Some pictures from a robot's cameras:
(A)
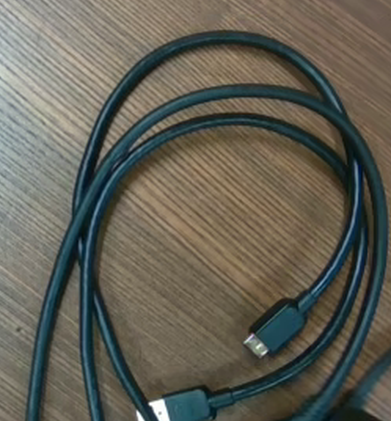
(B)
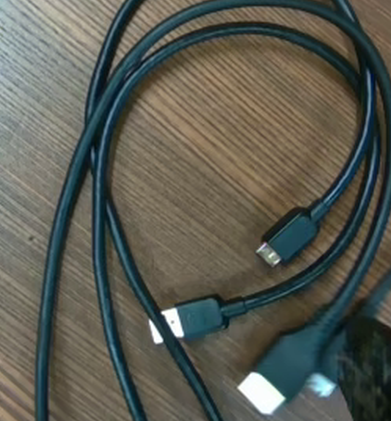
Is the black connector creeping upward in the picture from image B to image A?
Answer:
no
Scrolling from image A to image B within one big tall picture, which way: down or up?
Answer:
down
